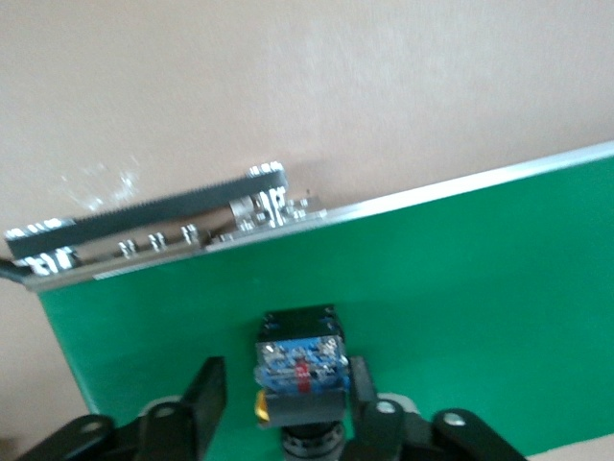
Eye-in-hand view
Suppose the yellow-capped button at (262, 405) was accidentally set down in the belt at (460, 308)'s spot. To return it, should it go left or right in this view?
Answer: left
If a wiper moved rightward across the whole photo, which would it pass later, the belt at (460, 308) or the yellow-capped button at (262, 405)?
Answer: the belt
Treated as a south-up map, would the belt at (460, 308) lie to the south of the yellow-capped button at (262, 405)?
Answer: yes
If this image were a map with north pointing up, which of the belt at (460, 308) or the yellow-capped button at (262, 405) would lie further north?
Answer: the belt
